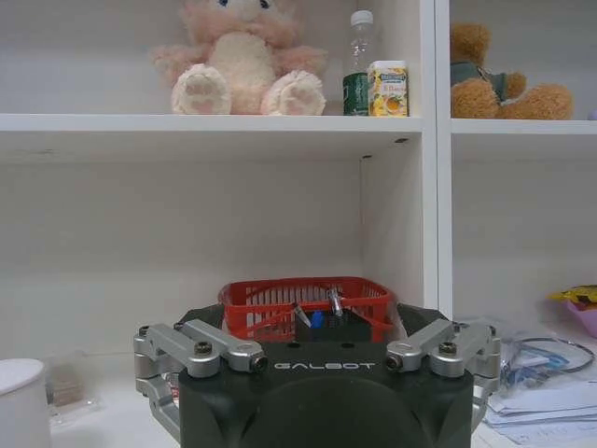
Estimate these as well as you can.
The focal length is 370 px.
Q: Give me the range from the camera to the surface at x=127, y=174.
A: around 61.9 cm
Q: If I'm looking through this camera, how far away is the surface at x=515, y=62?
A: around 70.4 cm
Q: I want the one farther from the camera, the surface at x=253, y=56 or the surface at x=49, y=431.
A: the surface at x=253, y=56
